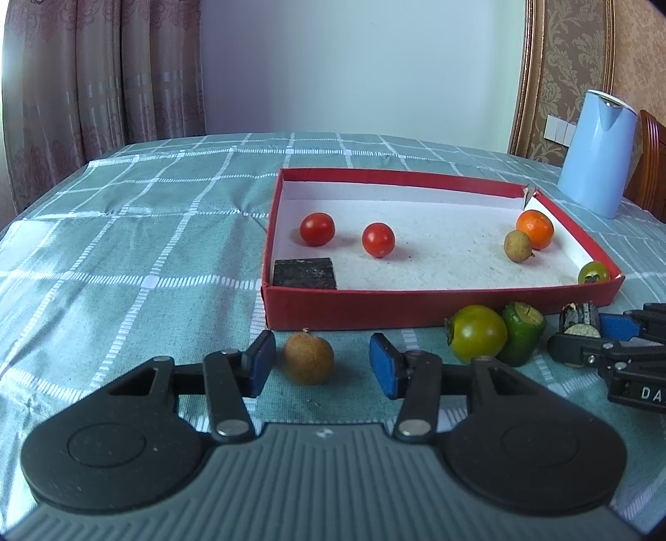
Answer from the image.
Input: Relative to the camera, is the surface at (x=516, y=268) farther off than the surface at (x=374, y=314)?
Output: yes
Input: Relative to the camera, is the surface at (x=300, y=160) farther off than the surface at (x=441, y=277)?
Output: yes
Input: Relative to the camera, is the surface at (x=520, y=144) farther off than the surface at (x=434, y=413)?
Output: yes
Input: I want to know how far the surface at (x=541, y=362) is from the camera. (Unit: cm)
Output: 16.2
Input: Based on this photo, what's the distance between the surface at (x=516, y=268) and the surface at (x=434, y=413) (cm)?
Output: 23.8
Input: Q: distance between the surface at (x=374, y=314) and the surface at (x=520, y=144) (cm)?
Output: 106.5
